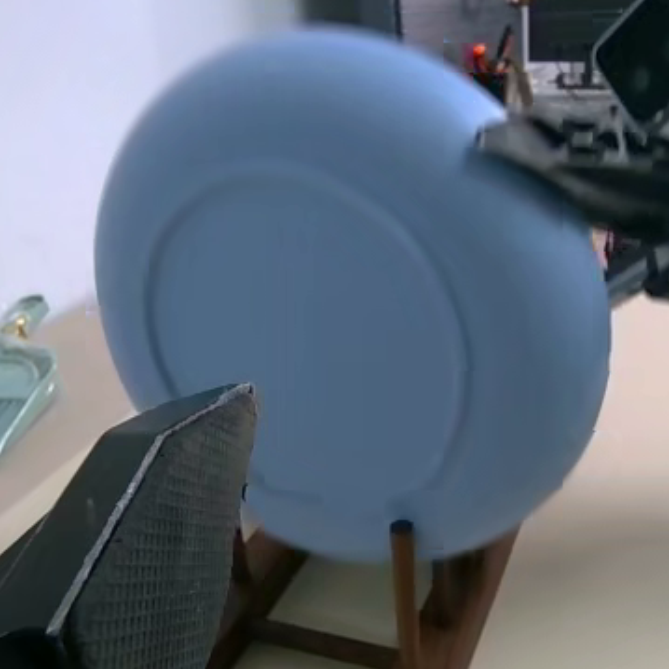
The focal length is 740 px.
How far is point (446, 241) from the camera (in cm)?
20.2
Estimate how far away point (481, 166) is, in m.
0.201
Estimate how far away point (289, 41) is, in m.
0.210
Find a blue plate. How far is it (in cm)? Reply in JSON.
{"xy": [308, 237], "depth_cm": 21.3}
